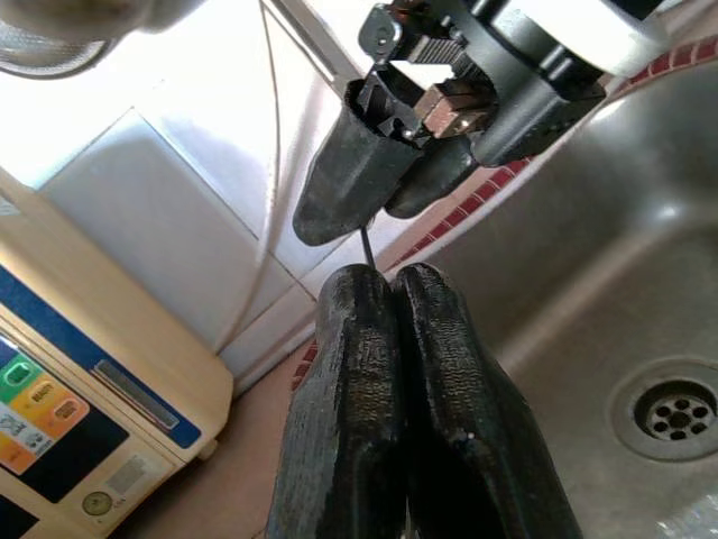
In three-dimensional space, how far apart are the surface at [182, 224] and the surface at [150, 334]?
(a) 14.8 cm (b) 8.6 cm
a
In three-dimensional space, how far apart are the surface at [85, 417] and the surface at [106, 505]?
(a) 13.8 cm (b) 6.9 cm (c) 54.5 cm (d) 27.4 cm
b
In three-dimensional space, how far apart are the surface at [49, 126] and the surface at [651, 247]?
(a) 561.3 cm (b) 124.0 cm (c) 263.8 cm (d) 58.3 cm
d
